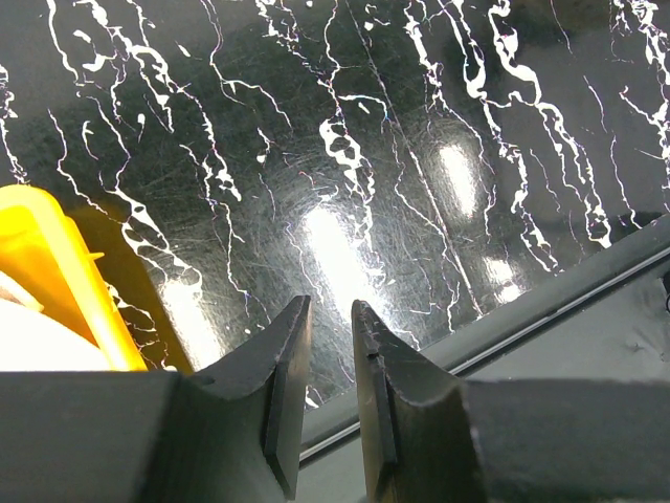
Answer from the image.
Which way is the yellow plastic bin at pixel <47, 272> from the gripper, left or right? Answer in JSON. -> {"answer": "left"}
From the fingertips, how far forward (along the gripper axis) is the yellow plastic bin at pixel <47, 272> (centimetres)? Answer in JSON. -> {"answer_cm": 9.2}
